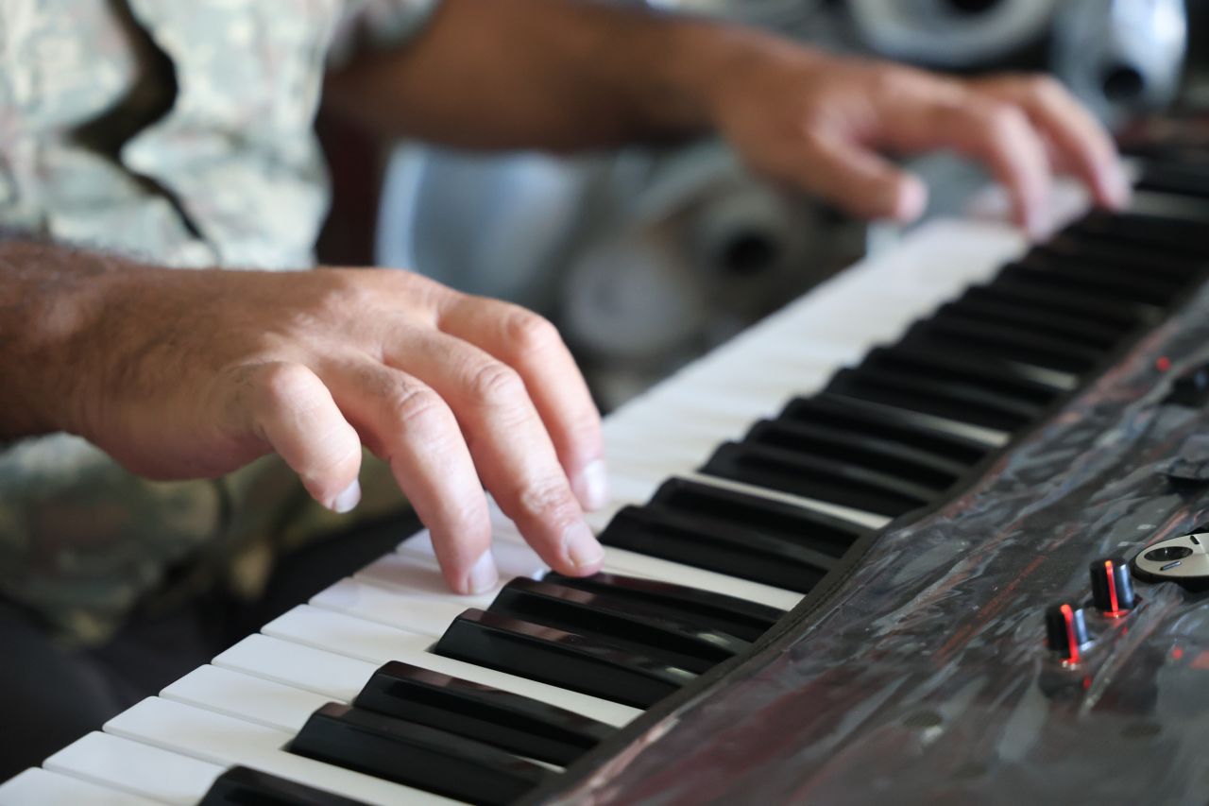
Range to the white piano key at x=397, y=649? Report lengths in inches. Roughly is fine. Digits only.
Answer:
26
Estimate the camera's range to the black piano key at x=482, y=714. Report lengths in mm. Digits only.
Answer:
623
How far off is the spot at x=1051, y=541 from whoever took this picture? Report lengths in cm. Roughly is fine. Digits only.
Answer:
69
